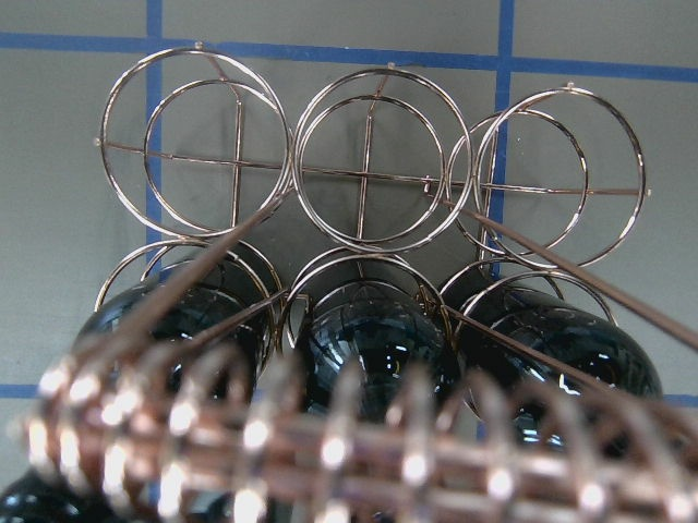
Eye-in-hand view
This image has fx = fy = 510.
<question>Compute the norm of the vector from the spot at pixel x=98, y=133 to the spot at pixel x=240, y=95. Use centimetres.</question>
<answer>It's about 9.7 cm.</answer>
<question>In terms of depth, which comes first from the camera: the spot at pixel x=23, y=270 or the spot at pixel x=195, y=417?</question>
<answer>The spot at pixel x=195, y=417 is in front.</answer>
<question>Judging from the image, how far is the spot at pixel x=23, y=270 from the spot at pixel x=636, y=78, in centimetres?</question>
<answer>It comes to 44.2 cm.</answer>
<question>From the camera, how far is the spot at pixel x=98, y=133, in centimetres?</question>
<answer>Approximately 33.6 cm.</answer>
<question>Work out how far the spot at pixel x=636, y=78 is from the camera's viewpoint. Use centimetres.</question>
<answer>Roughly 35.1 cm from the viewpoint.</answer>
